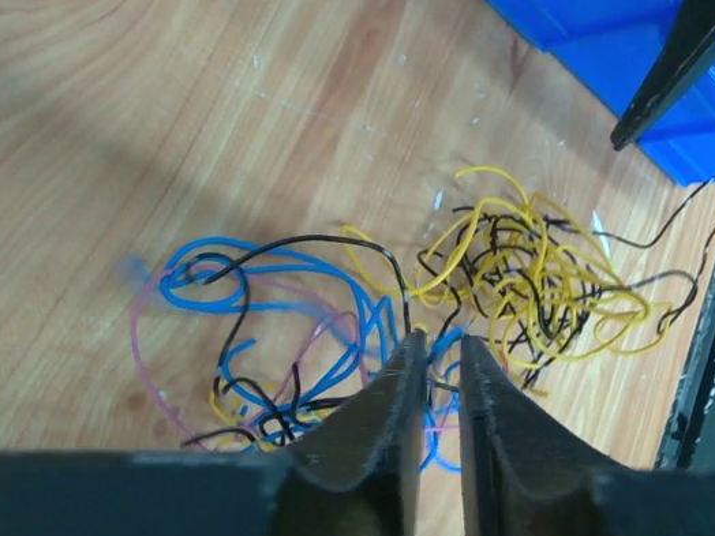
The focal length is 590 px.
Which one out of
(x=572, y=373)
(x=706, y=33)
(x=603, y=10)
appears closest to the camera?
(x=706, y=33)

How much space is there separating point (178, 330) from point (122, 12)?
9.0cm

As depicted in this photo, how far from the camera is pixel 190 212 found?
185 millimetres

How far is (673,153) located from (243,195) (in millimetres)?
224

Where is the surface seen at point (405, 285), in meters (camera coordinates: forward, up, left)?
(0.225, -0.007, -0.019)

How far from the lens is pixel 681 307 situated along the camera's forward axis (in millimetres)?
326

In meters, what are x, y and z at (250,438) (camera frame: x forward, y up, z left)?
(0.198, -0.055, 0.034)

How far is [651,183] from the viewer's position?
0.304m

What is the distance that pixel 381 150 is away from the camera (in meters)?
0.216

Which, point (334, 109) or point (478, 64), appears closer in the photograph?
point (334, 109)

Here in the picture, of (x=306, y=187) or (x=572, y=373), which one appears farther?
(x=572, y=373)

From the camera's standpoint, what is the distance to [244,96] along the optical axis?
0.626 ft

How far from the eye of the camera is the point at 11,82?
0.162 metres

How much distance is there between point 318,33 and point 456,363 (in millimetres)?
134

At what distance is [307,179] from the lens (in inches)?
7.99

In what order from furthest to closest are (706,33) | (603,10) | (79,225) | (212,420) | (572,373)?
(572,373)
(603,10)
(212,420)
(79,225)
(706,33)

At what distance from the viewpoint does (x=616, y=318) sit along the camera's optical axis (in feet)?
0.952

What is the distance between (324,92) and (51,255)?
96mm

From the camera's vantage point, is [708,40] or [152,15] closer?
[708,40]

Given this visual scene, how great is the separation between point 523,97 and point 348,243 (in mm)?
108

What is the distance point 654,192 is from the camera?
0.306 metres

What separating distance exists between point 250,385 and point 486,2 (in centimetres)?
17.5

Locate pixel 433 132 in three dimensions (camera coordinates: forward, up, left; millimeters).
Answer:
(228, 52, -30)
